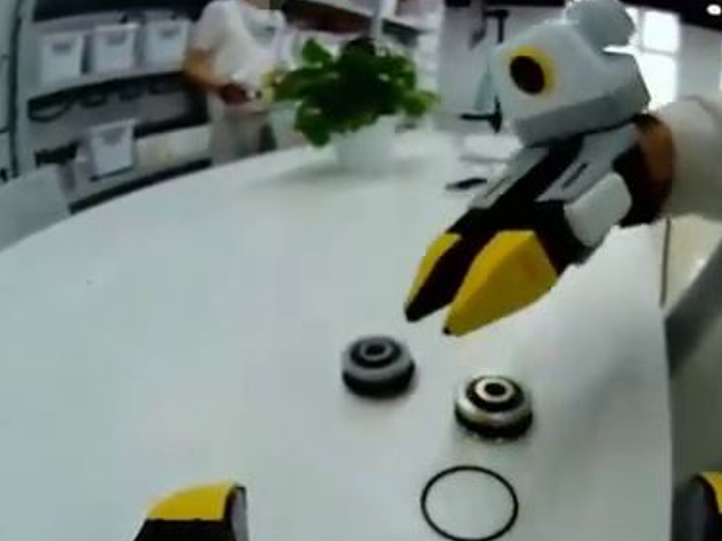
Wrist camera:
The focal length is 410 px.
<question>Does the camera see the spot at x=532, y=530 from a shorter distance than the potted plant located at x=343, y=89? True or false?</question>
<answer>True.</answer>
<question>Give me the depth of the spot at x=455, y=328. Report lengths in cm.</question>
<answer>I'd estimate 16.1 cm.</answer>
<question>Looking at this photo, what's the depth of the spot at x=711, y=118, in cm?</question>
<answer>Roughly 18.0 cm from the viewpoint.</answer>
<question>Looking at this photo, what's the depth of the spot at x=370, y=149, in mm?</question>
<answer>That's 880 mm.</answer>
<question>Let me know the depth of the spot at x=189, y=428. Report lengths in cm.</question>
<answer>That's 21.7 cm.</answer>
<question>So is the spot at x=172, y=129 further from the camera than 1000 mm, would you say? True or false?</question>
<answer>True.</answer>
